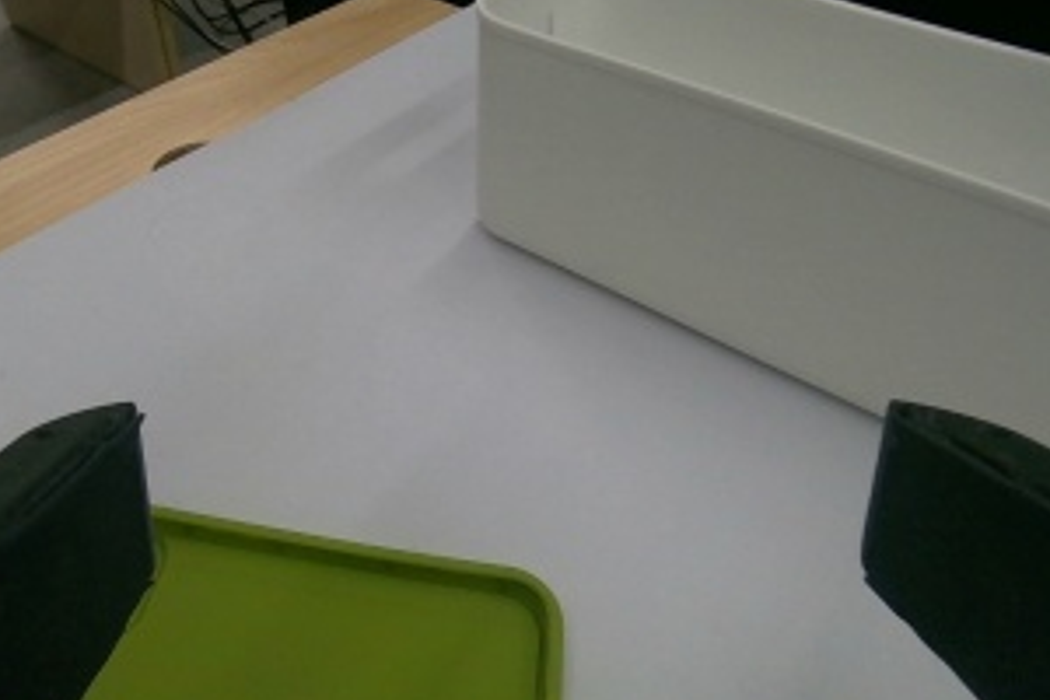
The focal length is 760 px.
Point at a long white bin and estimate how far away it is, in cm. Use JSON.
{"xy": [862, 183], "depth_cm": 21.3}
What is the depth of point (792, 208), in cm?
23.0
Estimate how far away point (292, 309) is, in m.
0.293
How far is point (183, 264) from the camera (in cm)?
30.8
